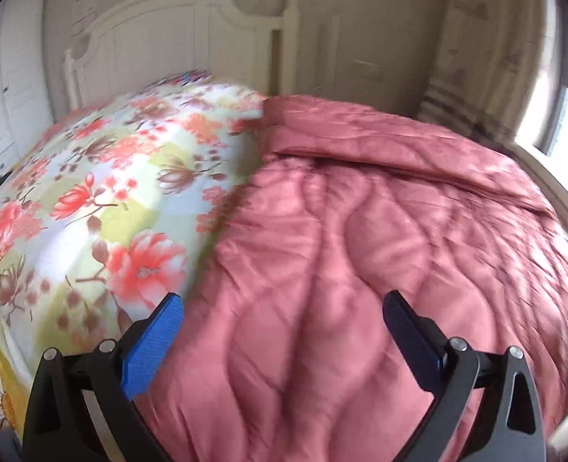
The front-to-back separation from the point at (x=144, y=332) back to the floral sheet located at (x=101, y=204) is 12 centimeters.
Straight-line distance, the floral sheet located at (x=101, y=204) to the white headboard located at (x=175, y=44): 123 centimeters.
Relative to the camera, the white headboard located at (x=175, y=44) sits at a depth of 88 centimeters.
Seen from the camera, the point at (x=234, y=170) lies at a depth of 28 centimeters.
